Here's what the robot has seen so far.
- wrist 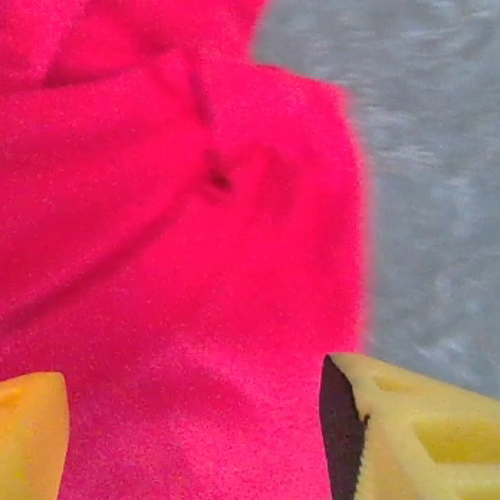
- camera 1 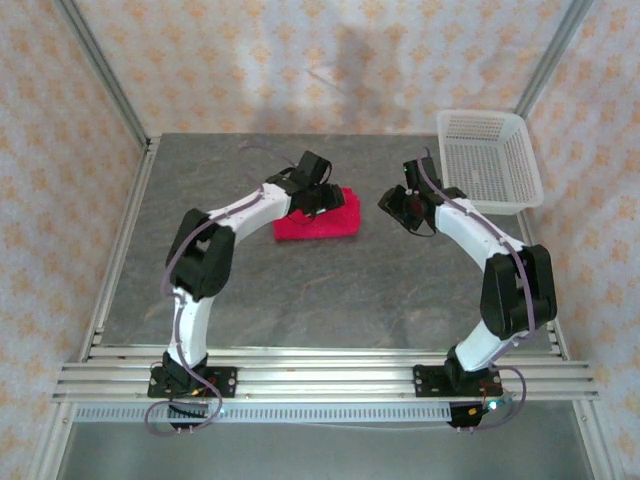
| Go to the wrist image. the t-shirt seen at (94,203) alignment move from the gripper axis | Left: 0.026 m / up: 0.001 m |
